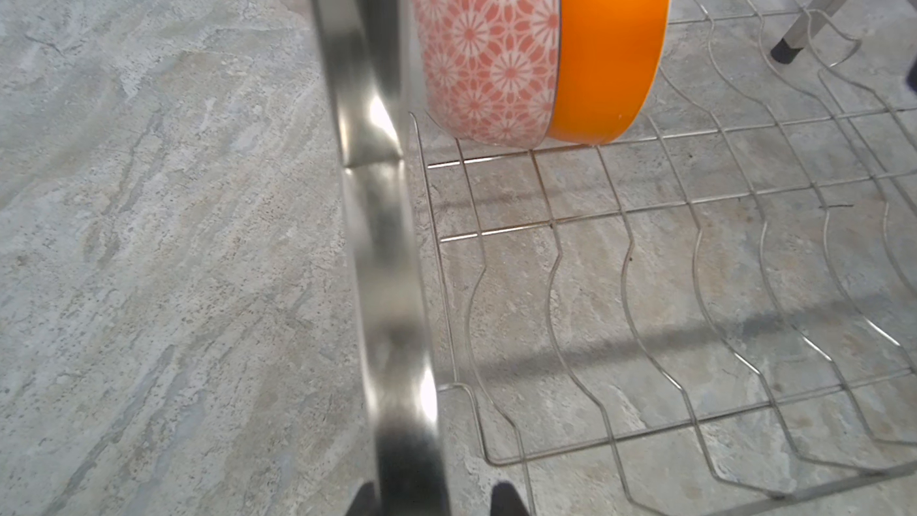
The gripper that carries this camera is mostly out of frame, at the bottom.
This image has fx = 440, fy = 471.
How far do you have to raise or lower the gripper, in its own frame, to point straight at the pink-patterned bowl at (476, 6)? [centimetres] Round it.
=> up by 9
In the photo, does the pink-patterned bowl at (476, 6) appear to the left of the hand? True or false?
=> false
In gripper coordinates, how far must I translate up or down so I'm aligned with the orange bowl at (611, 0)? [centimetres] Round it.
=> up by 9
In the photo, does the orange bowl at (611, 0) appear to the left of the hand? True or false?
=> false
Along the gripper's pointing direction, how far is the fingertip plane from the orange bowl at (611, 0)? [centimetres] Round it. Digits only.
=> 10
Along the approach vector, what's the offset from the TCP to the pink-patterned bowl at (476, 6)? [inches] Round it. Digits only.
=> 4
